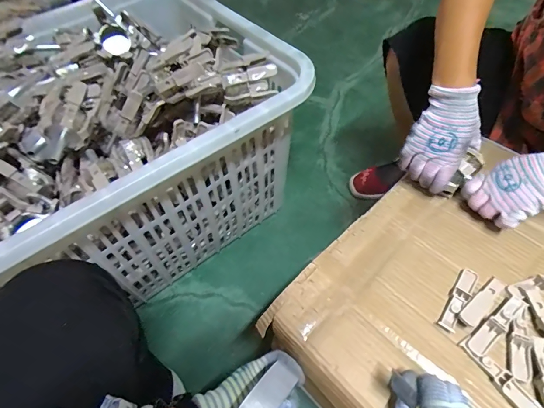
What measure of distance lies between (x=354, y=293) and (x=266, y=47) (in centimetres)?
47.1

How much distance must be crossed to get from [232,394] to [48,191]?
0.514 meters

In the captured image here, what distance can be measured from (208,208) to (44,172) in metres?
0.325

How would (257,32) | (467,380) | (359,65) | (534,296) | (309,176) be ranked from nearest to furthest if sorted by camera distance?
1. (467,380)
2. (534,296)
3. (257,32)
4. (309,176)
5. (359,65)

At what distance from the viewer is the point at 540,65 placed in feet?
1.768

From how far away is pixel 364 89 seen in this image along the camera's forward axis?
1218 millimetres

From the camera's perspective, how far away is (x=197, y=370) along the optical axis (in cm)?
69.6

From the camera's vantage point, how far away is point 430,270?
18.59 inches

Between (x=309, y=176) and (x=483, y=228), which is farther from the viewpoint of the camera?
(x=309, y=176)

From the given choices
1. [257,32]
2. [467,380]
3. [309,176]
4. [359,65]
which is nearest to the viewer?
[467,380]

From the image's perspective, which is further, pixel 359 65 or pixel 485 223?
pixel 359 65

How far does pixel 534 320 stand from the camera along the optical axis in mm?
426

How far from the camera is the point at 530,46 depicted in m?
0.568

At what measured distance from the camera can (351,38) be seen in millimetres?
1414

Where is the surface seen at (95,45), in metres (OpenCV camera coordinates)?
(-0.356, -0.319, 0.684)

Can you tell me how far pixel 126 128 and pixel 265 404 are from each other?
1.602 feet

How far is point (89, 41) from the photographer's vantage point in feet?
2.200

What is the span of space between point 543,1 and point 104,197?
2.582 ft

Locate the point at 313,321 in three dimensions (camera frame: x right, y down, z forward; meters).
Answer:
(0.054, 0.152, 0.439)

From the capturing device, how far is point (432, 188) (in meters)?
0.527

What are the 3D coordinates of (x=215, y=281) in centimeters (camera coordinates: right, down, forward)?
(-13.1, 18.0, 79.2)

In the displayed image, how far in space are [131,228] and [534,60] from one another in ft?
2.340

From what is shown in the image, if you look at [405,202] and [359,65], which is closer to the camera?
[405,202]
